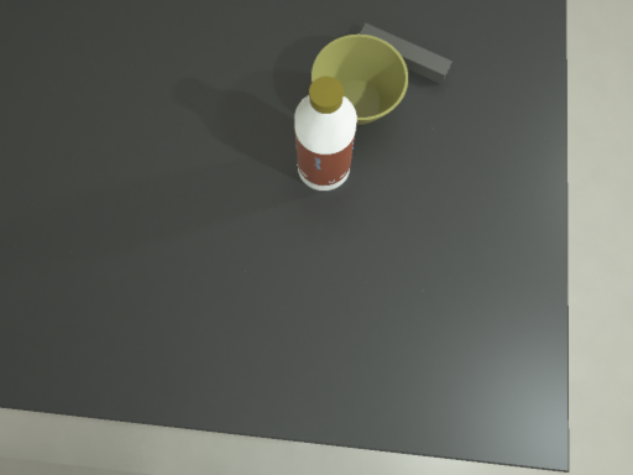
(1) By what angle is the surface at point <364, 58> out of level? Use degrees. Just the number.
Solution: 68
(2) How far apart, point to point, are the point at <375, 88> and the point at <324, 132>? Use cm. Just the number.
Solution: 18.5
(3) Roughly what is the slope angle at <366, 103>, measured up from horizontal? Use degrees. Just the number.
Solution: 0
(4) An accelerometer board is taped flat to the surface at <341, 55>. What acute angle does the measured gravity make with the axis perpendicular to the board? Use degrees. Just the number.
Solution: 69
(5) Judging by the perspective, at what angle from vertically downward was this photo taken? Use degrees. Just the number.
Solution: 16
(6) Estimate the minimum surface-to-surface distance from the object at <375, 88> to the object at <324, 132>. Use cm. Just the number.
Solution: 0.7
